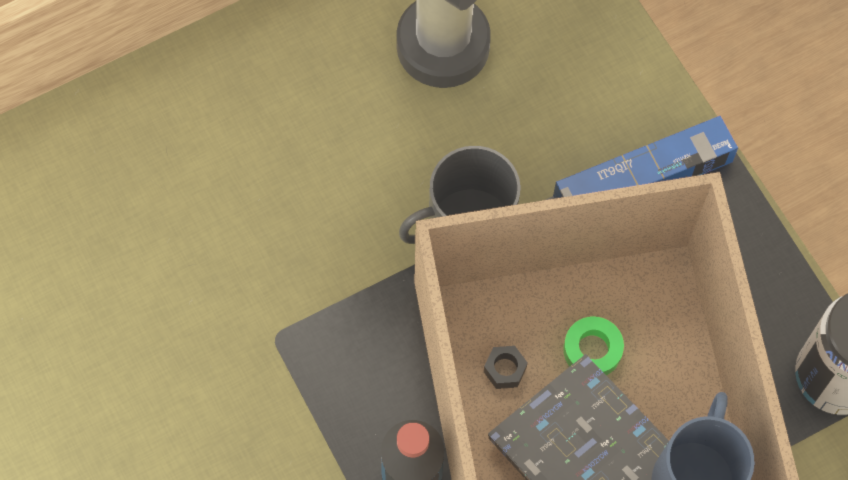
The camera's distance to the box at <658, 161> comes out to 1.97 m.
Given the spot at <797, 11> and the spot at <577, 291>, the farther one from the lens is the spot at <797, 11>.
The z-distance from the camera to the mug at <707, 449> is 1.83 m.
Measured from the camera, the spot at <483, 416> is 1.90 m away.
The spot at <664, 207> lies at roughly 1.86 m from the camera.
